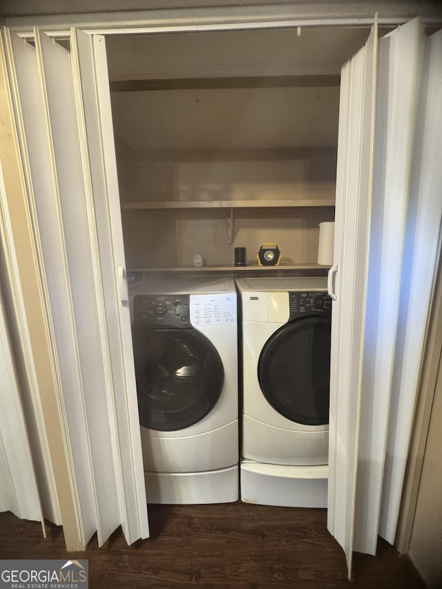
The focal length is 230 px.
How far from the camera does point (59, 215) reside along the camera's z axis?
2.45 ft

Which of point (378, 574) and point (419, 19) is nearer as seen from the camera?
point (419, 19)

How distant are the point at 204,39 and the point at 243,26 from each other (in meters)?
0.13

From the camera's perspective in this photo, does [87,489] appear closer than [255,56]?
No

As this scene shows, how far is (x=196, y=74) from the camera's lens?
853mm

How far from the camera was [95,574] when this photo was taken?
0.95 m

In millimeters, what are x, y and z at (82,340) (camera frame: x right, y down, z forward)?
(-500, 167, 839)

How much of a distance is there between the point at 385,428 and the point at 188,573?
0.99 m

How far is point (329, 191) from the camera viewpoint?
5.57 ft

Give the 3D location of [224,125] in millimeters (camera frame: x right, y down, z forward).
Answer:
(18, -977, 1341)

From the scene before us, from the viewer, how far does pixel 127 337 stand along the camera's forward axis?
876mm

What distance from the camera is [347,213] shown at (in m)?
0.81

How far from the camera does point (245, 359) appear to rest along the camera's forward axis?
1088 mm

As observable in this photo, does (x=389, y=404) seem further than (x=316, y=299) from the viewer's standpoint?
No

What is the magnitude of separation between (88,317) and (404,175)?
3.81 feet

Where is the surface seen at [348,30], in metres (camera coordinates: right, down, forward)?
(0.38, -0.79, 0.70)

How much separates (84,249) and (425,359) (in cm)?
129

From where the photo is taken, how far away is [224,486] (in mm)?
1184

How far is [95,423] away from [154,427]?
0.28m

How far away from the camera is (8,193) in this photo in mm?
745

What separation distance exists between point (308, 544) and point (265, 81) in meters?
2.06
